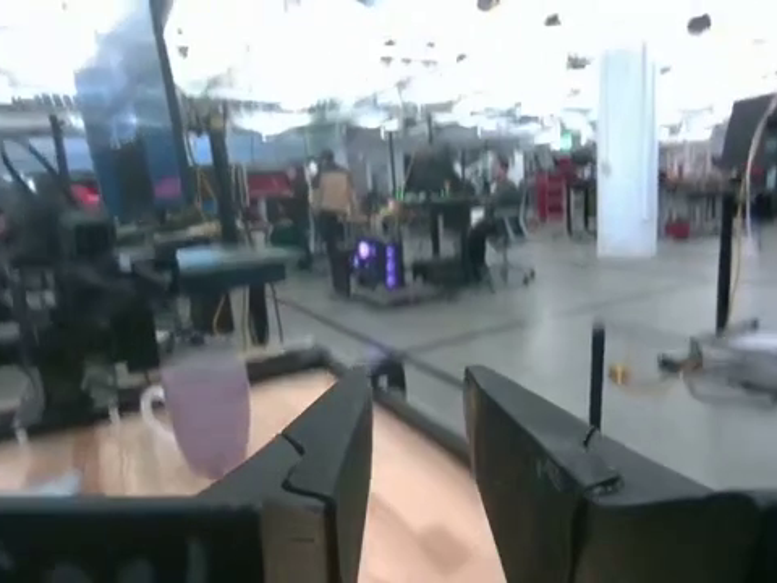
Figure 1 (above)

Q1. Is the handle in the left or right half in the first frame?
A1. Left.

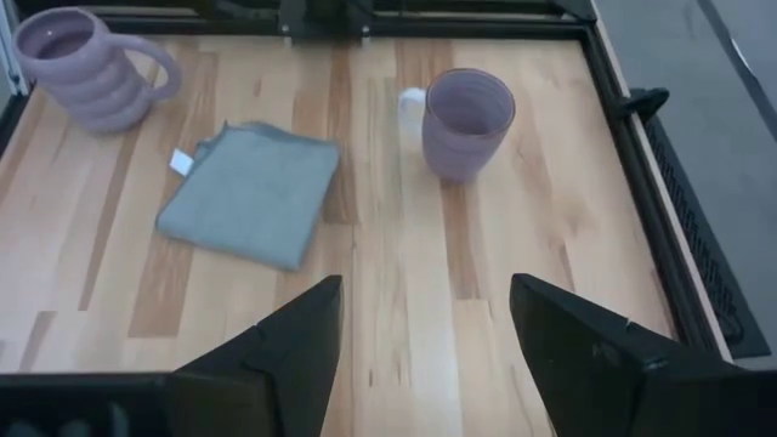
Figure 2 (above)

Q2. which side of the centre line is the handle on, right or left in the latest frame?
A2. Left.

